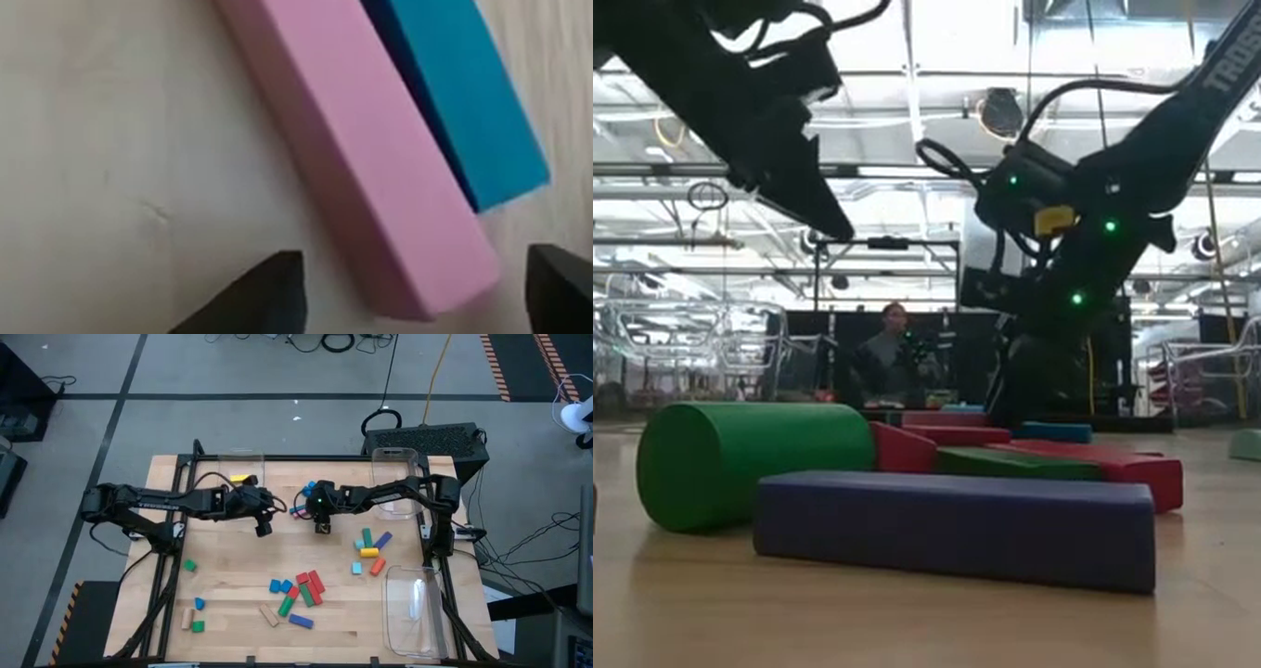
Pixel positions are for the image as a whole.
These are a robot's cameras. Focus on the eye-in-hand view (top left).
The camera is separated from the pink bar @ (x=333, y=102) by 91 mm.
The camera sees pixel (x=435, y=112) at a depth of 94 mm.
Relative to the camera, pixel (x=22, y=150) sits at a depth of 106 mm.
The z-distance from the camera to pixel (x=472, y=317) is 114 mm.
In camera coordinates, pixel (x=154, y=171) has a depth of 109 mm.
